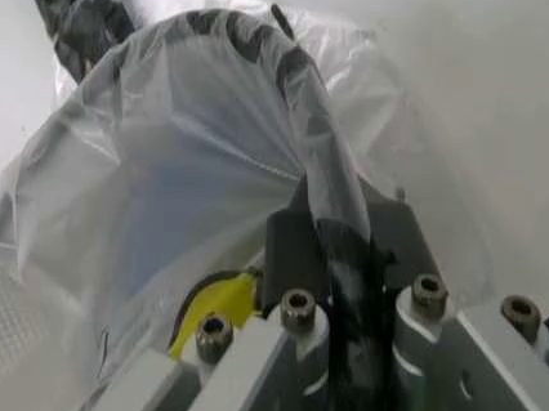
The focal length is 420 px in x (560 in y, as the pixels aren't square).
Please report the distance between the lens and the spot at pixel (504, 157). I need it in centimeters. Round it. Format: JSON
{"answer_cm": 40}
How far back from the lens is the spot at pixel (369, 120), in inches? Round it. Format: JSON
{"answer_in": 13}
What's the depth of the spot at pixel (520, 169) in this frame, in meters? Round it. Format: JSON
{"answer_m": 0.41}
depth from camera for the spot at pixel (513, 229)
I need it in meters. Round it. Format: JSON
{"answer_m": 0.43}
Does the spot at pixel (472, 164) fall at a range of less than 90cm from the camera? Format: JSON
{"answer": true}
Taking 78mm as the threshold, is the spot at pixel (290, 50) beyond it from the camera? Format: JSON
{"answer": true}
